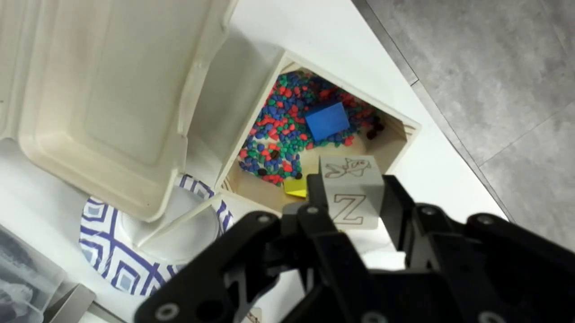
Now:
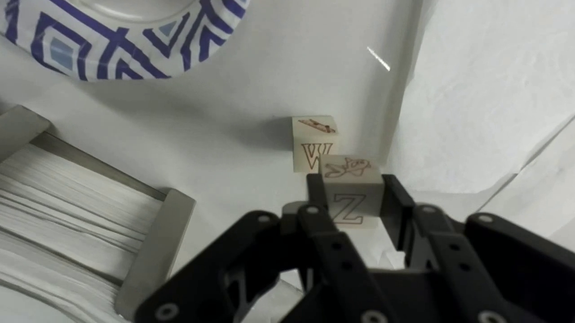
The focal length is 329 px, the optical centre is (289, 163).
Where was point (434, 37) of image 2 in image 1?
hidden
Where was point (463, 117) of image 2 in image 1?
out of view
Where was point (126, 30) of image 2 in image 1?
[158, 265]
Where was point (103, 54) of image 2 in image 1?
[145, 283]
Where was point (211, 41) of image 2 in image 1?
hidden
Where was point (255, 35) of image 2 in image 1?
hidden
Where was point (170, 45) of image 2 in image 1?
hidden
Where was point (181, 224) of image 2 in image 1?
out of view
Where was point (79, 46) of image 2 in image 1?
[134, 279]
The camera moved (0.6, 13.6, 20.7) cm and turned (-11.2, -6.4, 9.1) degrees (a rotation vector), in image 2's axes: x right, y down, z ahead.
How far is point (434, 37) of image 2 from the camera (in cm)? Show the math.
Match in image 1: hidden, so can't triangulate
Depth ≈ 19.8 cm
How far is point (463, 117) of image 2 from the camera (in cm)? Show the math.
Match in image 1: out of view, so can't triangulate
Depth ≈ 22.3 cm
